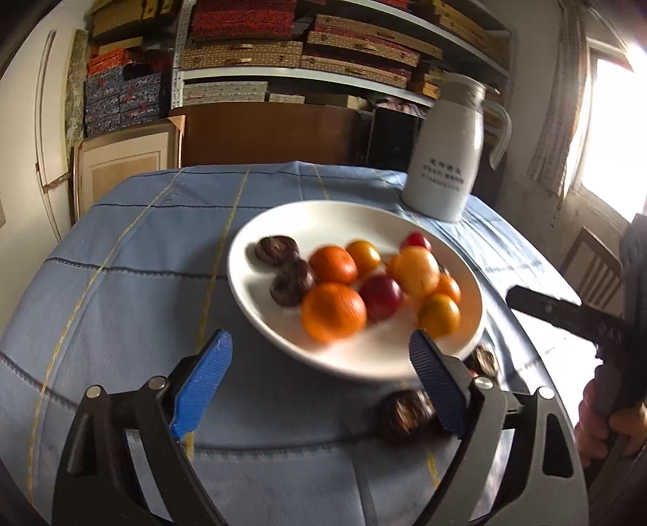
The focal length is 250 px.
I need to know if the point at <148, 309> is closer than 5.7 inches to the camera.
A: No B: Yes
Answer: A
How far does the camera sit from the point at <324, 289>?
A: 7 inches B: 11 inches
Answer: A
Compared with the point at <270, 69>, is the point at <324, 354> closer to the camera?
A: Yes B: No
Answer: A
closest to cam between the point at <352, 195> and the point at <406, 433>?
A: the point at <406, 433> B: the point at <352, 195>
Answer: A
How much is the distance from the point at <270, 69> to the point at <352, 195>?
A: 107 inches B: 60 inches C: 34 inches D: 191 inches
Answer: C
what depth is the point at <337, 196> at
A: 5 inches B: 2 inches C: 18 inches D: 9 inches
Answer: C
